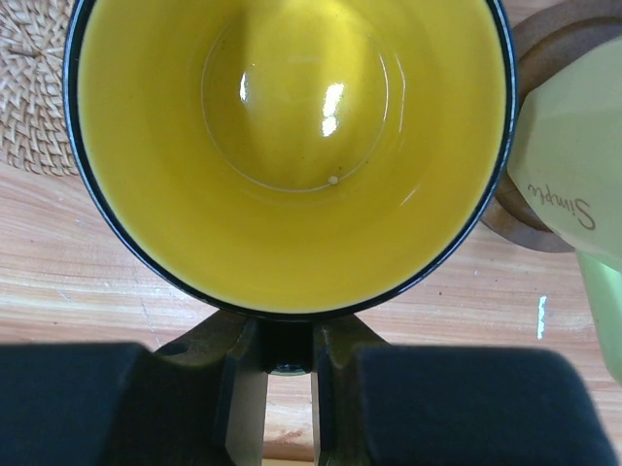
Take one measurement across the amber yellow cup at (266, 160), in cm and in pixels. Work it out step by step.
True size: about 8.8 cm
Endpoints: (77, 160), (504, 160)
Size in pixels = 504 - 77 = 427 px
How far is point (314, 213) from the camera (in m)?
0.127
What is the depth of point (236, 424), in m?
0.065
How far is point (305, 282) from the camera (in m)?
0.093
